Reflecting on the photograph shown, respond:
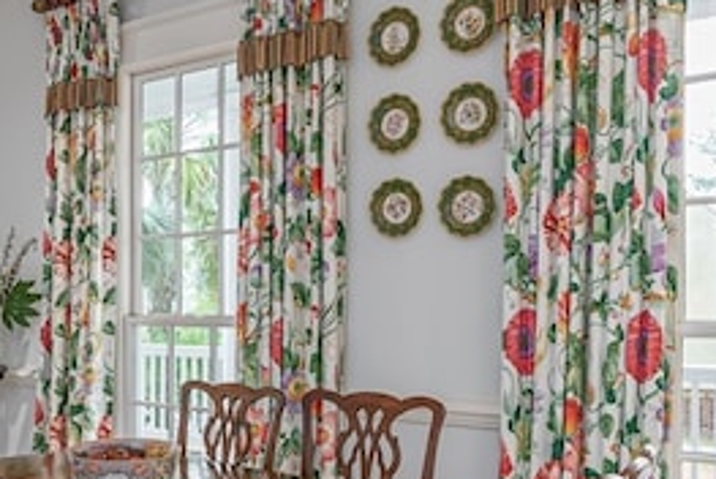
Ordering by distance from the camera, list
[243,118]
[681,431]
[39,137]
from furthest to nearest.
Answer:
[39,137] → [243,118] → [681,431]

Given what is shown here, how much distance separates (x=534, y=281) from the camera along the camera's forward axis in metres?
3.18

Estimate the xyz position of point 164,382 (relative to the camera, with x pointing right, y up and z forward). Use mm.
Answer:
(-1004, -739, 4298)

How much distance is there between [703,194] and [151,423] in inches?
108

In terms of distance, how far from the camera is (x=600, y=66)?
10.2 feet

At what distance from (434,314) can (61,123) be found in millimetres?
2247

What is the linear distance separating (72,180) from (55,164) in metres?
0.14

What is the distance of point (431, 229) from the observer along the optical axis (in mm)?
3489

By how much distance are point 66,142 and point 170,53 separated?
0.73m

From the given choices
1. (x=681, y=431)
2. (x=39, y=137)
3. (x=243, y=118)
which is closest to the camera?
(x=681, y=431)

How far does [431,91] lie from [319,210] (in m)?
0.63

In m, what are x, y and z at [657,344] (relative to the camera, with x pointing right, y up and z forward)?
(0.94, -0.35, 2.95)

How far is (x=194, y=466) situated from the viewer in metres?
2.76

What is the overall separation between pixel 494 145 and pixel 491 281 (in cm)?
51

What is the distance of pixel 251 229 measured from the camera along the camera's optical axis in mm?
3699

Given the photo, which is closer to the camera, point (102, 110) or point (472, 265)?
point (472, 265)

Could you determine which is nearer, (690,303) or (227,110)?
(690,303)

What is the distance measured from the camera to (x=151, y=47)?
426 centimetres

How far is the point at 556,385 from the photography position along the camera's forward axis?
309 centimetres

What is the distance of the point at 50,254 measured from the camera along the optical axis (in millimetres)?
4316

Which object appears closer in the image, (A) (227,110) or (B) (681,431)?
(B) (681,431)

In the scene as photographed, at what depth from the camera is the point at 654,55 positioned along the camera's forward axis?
120 inches

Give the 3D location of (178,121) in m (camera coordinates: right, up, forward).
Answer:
(-0.91, 0.59, 4.29)
